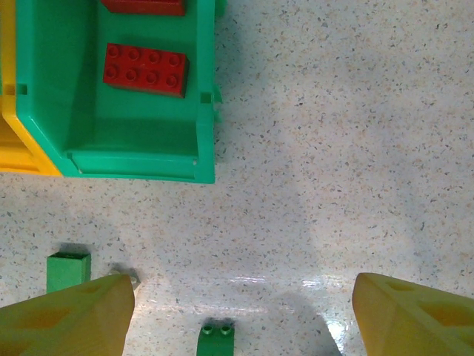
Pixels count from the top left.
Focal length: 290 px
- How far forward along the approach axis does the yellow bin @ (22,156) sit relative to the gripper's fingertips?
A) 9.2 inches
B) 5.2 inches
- B
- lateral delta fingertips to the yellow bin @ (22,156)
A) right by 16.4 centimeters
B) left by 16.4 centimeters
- B
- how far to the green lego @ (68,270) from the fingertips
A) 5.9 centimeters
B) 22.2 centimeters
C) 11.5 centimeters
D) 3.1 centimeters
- B
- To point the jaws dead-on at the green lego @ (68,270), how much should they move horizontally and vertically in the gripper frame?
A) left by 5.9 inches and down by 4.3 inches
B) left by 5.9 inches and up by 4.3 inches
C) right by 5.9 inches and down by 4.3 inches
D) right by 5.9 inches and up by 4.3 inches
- A
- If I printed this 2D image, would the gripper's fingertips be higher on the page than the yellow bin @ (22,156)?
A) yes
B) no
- B
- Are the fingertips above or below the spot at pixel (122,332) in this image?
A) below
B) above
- B
